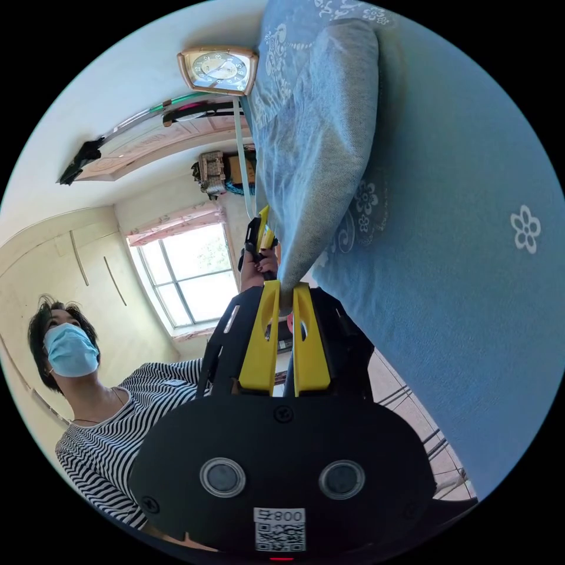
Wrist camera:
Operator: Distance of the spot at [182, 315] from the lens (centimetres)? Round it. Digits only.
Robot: 393
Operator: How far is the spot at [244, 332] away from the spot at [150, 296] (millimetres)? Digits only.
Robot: 4550
